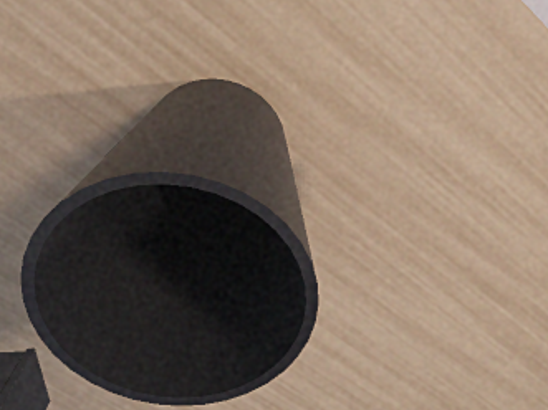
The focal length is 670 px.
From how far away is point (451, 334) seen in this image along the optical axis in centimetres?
27.8

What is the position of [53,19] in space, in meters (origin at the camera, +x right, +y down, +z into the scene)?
(-0.070, -0.059, 0.217)

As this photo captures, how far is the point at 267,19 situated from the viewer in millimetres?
213

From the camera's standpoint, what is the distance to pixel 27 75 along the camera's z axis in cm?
22.7

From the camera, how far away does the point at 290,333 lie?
17.2 cm

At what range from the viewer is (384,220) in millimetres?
250

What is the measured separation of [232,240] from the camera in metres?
0.23

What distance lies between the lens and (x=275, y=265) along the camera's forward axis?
0.20 metres

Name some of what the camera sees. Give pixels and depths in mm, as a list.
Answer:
- cup (179, 255): 219 mm

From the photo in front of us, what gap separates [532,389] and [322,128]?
159 millimetres

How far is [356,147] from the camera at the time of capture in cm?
23.5

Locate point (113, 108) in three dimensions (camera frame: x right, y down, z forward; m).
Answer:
(-0.054, -0.033, 0.232)
